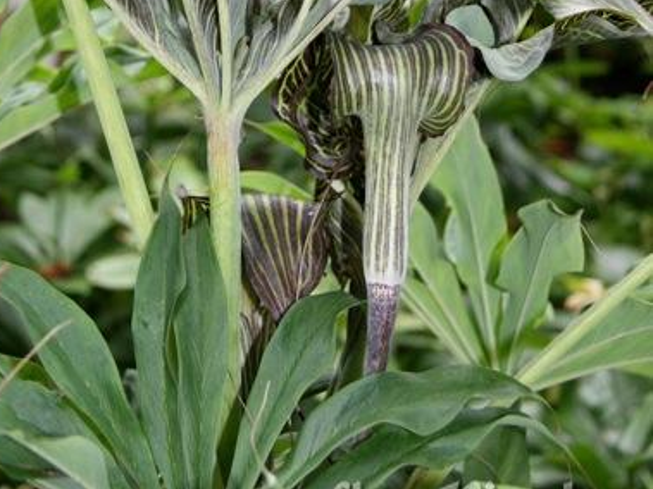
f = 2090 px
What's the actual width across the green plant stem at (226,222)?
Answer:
roughly 0.011 m
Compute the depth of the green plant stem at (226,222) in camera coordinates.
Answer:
roughly 0.830 m
